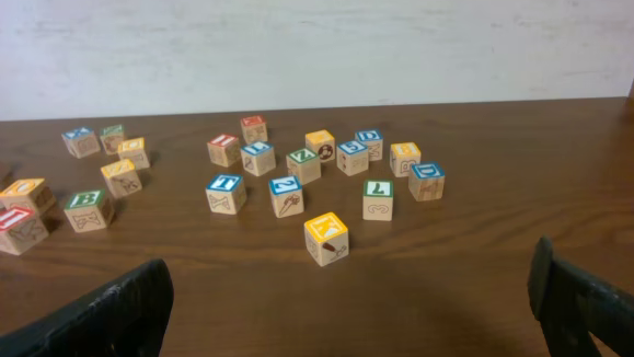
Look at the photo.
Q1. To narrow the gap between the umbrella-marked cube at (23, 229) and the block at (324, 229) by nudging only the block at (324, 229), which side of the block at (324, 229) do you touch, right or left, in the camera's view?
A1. Right

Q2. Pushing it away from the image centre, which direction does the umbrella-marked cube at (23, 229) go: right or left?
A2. Left

